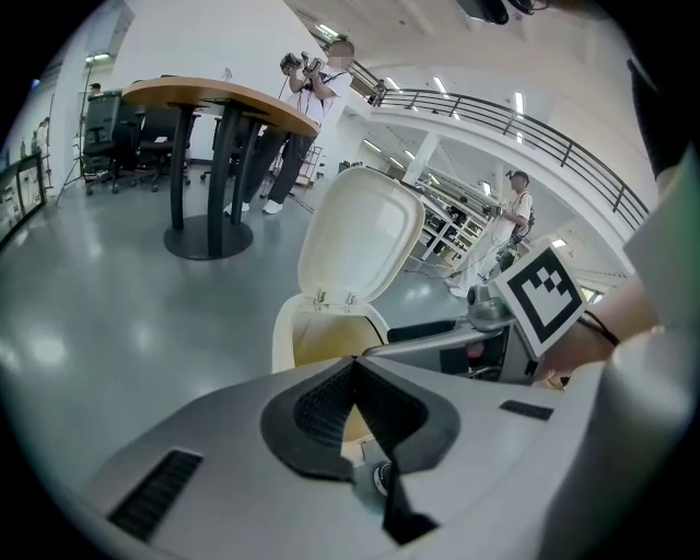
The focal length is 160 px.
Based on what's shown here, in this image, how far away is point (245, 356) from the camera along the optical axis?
0.503m

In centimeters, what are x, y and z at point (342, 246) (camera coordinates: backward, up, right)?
(-25.9, 5.4, -1.3)

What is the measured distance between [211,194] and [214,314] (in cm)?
51.8

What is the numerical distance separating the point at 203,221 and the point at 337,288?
1.198m

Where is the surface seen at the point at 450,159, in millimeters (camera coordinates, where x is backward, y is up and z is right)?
(-3727, 3530, 2869)

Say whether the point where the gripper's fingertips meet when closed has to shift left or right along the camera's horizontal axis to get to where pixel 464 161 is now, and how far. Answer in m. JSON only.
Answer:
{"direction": "right", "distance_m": 2.923}

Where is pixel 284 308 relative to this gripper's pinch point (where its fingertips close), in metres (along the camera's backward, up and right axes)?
(-0.164, 0.004, -0.122)

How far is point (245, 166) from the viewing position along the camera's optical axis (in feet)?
2.583

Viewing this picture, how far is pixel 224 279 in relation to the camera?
67.9cm

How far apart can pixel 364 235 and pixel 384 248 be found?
0.159ft

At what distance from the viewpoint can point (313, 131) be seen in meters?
0.565

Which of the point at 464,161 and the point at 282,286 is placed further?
the point at 464,161

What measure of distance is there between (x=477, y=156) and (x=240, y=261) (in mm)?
4511

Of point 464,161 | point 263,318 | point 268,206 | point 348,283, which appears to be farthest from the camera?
point 464,161

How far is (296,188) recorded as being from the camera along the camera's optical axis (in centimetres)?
239.7

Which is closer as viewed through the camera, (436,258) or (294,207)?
(294,207)

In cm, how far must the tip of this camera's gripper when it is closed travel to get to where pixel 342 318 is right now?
24.8

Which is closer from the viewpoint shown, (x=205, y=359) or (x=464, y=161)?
(x=205, y=359)

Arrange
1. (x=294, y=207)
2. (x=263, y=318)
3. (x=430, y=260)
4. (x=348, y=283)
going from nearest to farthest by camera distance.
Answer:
(x=348, y=283)
(x=263, y=318)
(x=294, y=207)
(x=430, y=260)

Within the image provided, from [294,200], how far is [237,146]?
3.113 ft

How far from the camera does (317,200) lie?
2.320m

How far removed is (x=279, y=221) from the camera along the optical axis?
4.360ft

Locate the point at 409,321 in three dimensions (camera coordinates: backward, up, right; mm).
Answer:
(-1095, -279, 407)

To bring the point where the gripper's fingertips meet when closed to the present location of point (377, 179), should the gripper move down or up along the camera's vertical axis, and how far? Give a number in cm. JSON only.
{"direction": "up", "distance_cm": 18.7}

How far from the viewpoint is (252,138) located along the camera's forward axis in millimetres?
696

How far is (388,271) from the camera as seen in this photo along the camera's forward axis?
316mm

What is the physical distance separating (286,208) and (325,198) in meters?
1.678
